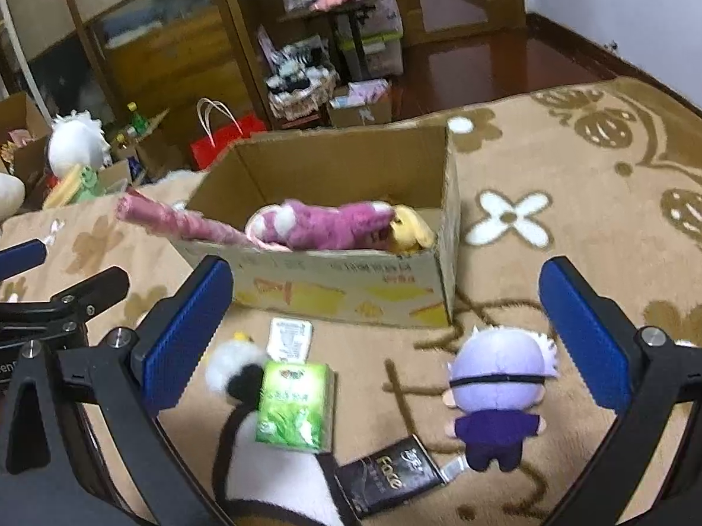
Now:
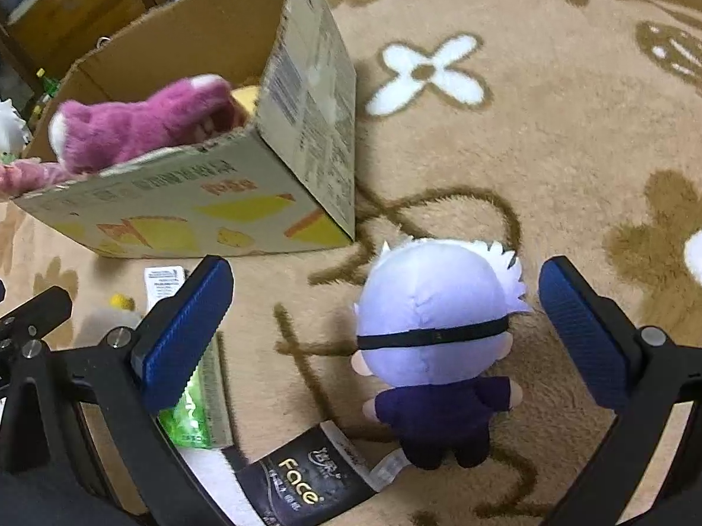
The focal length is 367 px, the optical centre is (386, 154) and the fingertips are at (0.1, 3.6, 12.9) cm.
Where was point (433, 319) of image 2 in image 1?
[507, 367]
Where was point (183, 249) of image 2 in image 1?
[317, 311]
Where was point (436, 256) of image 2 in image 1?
[510, 335]
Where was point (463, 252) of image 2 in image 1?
[525, 336]
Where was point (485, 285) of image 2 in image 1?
[536, 356]
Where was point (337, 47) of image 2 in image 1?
[456, 191]
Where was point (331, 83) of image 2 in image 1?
[453, 220]
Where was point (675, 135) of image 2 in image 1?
[671, 276]
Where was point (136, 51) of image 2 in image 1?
[298, 154]
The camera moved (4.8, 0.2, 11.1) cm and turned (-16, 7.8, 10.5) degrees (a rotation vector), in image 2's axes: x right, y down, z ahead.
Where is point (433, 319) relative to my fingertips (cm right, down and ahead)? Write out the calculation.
Match in image 1: (507, 367)
Lens distortion: too large to triangulate
Estimated depth ≈ 12.5 cm
Right of the camera ≈ 1.7 cm
Down from the camera ≈ 6.1 cm
Offset = (right, down, depth) - fingertips = (1.7, 6.1, 12.5) - (0.1, 3.6, 12.9) = (1.6, 2.5, -0.4) cm
Would the fingertips close on that exact spot? no
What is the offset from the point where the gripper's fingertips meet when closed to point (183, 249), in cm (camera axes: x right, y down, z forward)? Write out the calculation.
Match in image 1: (317, 311)
Lens distortion: too large to triangulate
Estimated depth ≈ 20.5 cm
Right of the camera ≈ -13.1 cm
Down from the camera ≈ 6.2 cm
Offset = (right, down, depth) - fingertips = (-13.1, 6.2, 20.5) - (0.1, 3.6, 12.9) = (-13.2, 2.6, 7.6) cm
Would the fingertips close on that exact spot? no
